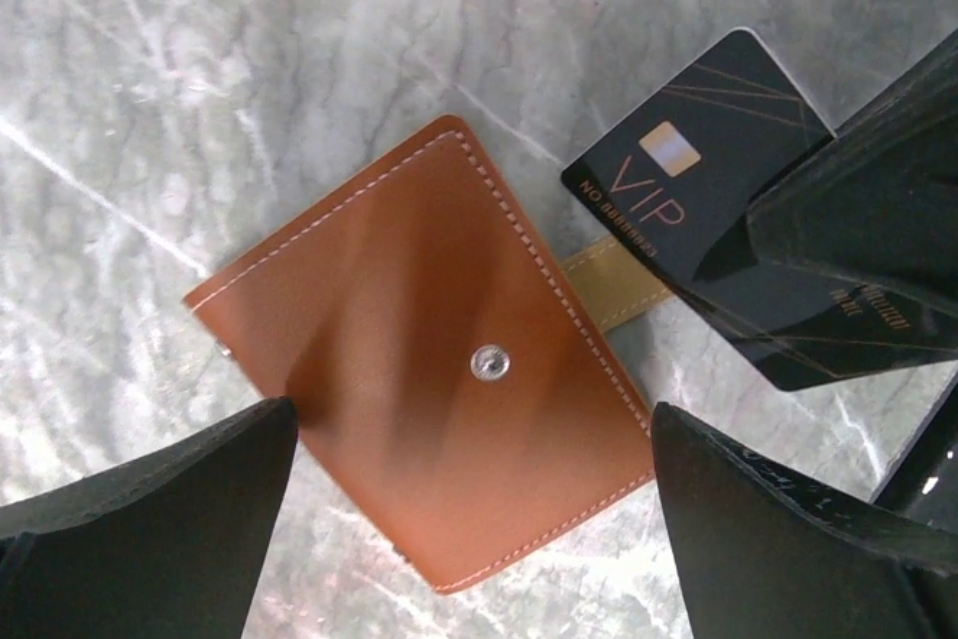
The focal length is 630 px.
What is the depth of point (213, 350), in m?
0.164
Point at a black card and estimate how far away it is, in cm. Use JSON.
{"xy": [671, 177], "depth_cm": 14.6}
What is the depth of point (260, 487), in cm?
12.8
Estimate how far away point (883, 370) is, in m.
0.155
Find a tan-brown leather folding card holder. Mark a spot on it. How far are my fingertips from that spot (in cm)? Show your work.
Where the fingertips would meet: at (471, 414), depth ≈ 14.9 cm
Tan-brown leather folding card holder: at (398, 315), depth ≈ 14.6 cm
Ahead = object depth - fingertip depth = 14.6 - 14.9 = -0.3 cm
Right of the fingertips ≈ -1.7 cm
Down from the fingertips ≈ -2.3 cm
Total distance = √(ahead² + right² + down²) = √((-0.3)² + (-1.7)² + (-2.3)²) = 2.9 cm
